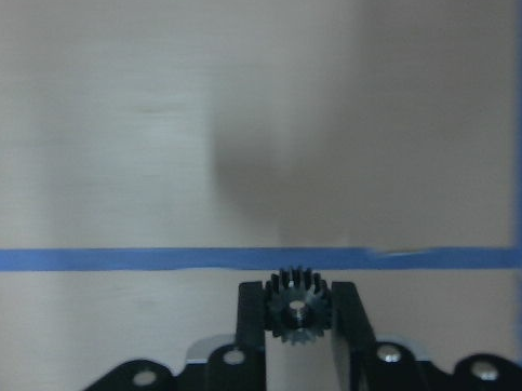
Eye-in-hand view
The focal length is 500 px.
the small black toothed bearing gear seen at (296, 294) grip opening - 2 centimetres.
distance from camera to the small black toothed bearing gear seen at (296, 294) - 15 centimetres.
